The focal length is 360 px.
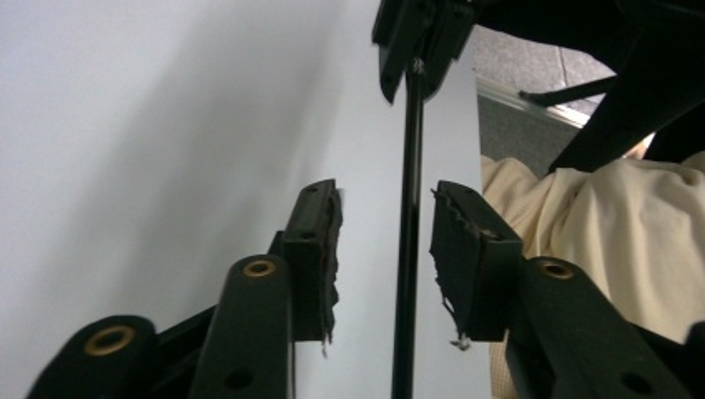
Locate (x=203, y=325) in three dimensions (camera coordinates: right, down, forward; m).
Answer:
(-0.029, 0.024, 0.069)

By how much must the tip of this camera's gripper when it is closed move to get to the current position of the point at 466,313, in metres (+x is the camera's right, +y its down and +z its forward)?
(0.016, 0.018, -0.033)

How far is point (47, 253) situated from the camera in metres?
0.16

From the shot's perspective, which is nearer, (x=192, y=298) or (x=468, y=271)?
(x=468, y=271)

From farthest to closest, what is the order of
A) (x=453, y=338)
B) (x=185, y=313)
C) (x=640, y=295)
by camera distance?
(x=640, y=295), (x=453, y=338), (x=185, y=313)

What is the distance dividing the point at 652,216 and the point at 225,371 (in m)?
0.29

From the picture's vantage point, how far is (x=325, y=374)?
0.535 ft

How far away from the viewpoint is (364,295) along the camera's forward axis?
186mm

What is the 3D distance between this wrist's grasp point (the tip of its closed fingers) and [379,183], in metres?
0.11

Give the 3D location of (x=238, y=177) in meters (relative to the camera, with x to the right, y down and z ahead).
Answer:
(-0.064, -0.013, 0.201)

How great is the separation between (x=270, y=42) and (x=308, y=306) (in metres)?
0.23

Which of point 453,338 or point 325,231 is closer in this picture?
point 325,231

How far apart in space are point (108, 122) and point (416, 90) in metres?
0.17

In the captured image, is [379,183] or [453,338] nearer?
[453,338]

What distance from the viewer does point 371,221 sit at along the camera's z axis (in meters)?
0.21

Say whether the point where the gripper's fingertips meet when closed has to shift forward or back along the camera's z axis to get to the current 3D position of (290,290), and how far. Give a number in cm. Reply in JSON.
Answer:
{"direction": "back", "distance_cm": 4.7}

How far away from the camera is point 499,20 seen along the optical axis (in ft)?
4.13

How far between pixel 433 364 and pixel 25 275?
0.617ft

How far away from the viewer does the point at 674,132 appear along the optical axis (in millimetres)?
407

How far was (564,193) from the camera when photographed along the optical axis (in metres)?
0.32

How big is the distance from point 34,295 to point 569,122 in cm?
159.3

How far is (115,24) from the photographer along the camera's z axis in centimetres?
23.4

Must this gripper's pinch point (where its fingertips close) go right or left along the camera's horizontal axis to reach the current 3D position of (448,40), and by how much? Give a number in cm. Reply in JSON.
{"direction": "right", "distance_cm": 2.4}

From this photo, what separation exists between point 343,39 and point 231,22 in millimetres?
83

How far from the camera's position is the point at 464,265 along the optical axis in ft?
0.27

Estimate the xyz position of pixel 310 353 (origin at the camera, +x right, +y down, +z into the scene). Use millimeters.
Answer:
(-20, 71, 166)

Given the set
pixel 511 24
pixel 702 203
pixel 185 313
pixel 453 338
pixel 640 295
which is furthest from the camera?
pixel 511 24
